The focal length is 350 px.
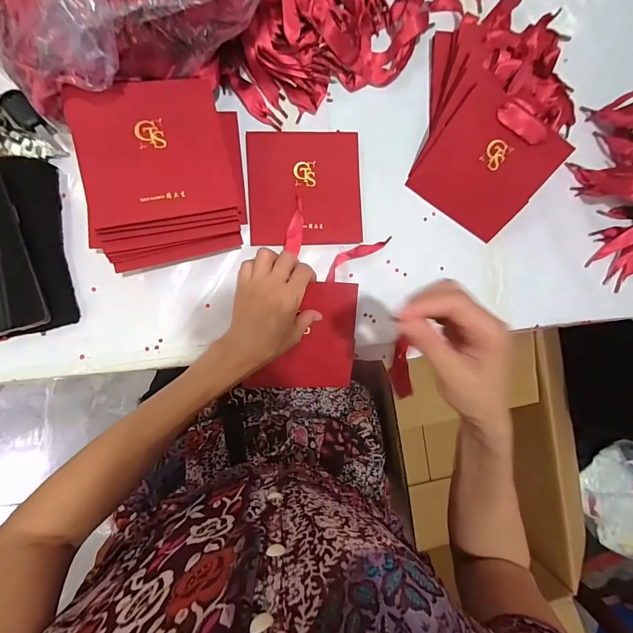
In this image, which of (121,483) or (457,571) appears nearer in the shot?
(121,483)

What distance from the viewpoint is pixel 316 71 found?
432mm

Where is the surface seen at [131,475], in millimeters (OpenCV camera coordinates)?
(-167, 144, 317)

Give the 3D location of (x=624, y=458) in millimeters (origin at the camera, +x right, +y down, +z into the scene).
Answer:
(791, 364, 899)

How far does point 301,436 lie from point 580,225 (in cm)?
49.9

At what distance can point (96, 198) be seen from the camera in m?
0.341

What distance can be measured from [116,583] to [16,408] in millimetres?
1196

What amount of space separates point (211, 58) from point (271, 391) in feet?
1.386

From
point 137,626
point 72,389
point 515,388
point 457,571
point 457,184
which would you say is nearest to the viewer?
point 137,626

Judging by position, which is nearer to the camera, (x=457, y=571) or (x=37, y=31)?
(x=37, y=31)

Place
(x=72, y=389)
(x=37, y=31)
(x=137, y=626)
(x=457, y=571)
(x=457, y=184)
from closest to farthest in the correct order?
(x=137, y=626)
(x=37, y=31)
(x=457, y=571)
(x=457, y=184)
(x=72, y=389)

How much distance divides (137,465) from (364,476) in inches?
10.77

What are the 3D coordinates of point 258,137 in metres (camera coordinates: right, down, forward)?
(-0.072, -0.221, 0.433)

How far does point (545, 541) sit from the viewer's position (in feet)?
2.523

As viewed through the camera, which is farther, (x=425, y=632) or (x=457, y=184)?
(x=457, y=184)

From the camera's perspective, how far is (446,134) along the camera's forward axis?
0.436m

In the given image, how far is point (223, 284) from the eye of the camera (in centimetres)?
43.2

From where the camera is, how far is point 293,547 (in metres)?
0.242

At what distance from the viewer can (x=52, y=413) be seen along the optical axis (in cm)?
114.7

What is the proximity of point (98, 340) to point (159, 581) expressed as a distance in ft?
0.933

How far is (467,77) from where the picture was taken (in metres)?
0.420

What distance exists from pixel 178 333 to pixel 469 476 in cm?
35.2

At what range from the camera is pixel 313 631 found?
192mm
